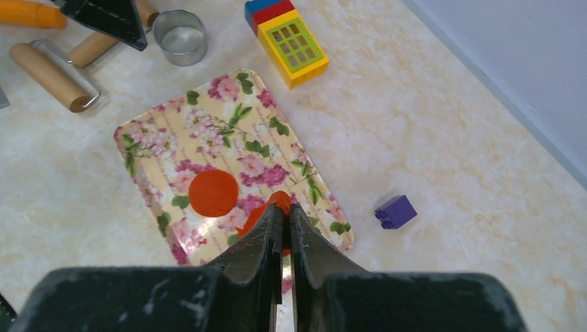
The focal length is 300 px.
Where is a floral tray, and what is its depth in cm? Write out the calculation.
Location: (219, 128)
Edge pixels: (158, 228), (304, 150)
Apparent span = √((304 - 158)² + (228 - 150)²) = 166 px
Actual span ≈ 21.5 cm
Depth = focal length × actual span / apparent span = 300 × 21.5 / 166 = 38.9 cm
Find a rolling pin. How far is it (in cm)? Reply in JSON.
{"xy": [29, 58], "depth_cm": 37.5}
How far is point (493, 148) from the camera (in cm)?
47.7
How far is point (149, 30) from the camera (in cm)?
43.2
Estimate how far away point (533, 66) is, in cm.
44.3
